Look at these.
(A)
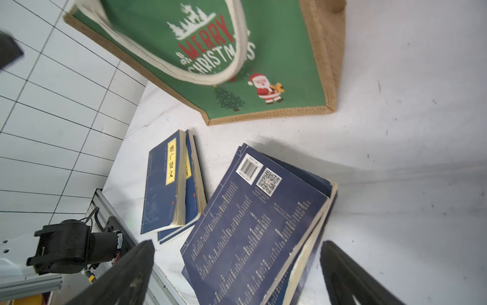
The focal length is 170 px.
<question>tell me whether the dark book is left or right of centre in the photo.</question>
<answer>left</answer>
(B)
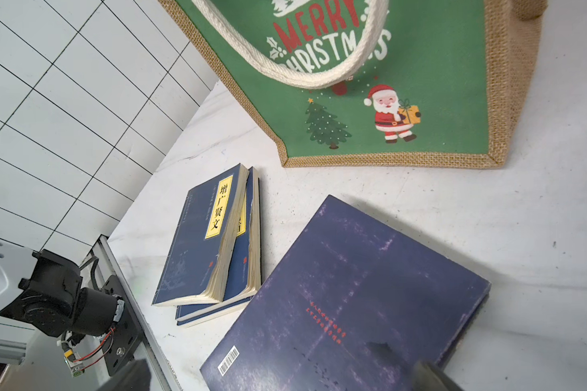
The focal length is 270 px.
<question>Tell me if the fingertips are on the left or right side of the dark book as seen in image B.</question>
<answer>right</answer>
